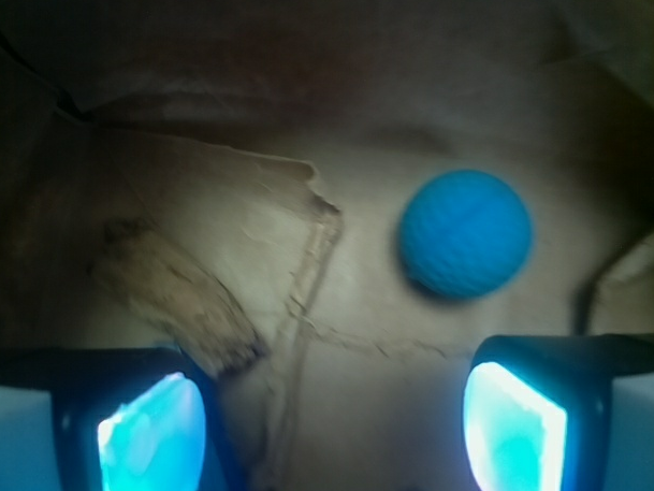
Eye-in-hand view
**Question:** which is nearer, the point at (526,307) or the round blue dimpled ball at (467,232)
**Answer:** round blue dimpled ball at (467,232)

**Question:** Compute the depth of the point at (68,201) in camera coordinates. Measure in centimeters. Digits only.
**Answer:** 11.2

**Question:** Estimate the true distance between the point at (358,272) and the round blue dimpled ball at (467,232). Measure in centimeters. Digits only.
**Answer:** 4.0

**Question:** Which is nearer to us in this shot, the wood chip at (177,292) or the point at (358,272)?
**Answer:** wood chip at (177,292)

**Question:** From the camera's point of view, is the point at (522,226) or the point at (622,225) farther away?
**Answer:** point at (622,225)

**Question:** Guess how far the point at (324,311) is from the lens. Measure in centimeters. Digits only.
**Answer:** 12.0

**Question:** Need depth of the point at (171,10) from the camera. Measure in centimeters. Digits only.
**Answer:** 8.5

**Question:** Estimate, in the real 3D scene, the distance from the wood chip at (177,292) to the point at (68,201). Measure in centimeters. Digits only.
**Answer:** 5.5

